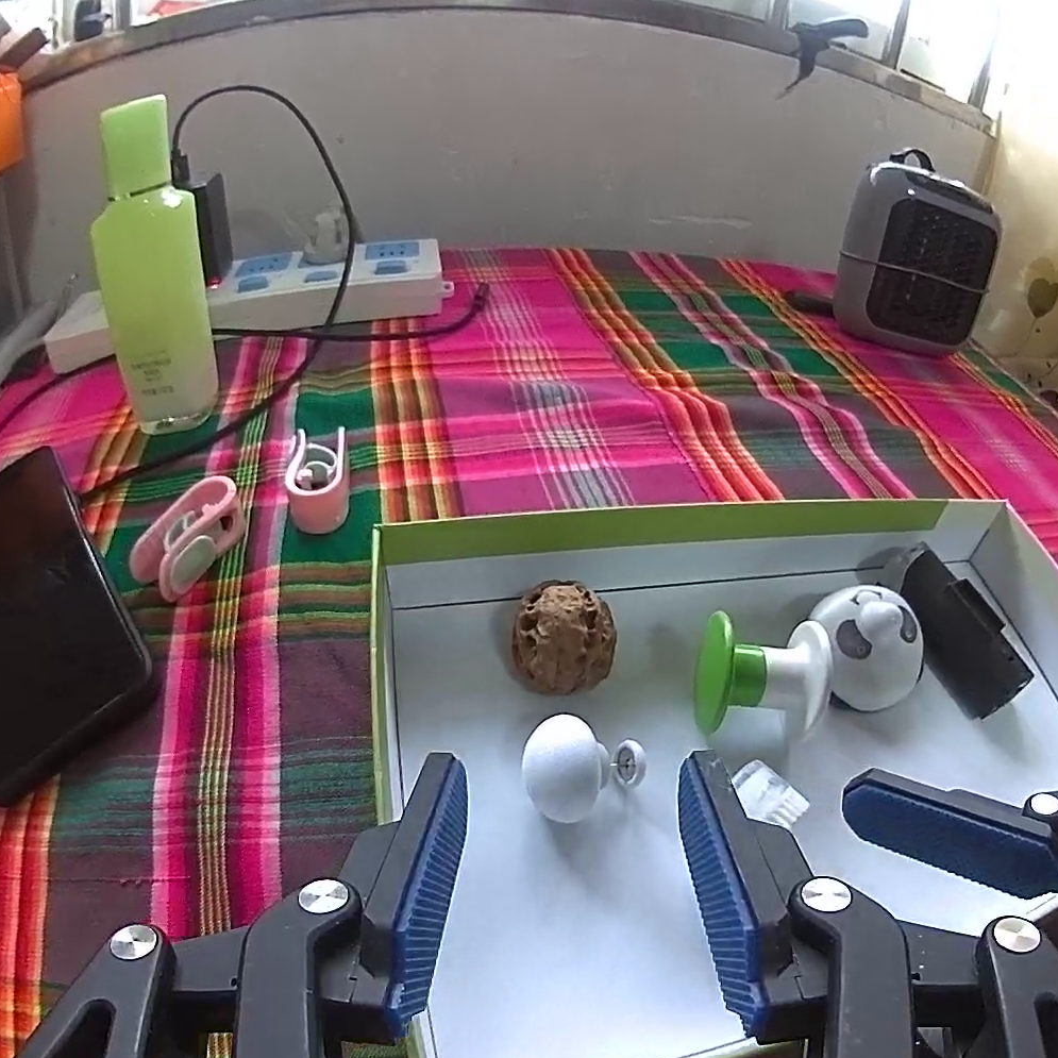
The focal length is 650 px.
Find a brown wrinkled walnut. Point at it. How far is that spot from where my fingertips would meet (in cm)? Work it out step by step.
Where the fingertips would meet: pixel (568, 773), depth ~ 13.1 cm
Brown wrinkled walnut: pixel (561, 632), depth ~ 16.7 cm
Forward = object depth - fingertip depth = 16.7 - 13.1 = 3.6 cm
Right of the fingertips ~ -0.2 cm
Down from the fingertips ~ -2.7 cm
Straight-line distance = sqrt(forward**2 + right**2 + down**2) = sqrt(3.6**2 + (-0.2)**2 + (-2.7)**2) = 4.5 cm
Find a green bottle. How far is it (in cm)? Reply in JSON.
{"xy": [148, 229], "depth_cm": 18.8}
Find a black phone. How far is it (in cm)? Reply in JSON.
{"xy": [48, 660], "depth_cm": 15.8}
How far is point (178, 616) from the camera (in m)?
0.188
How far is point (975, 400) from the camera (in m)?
0.371
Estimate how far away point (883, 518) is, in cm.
21.2
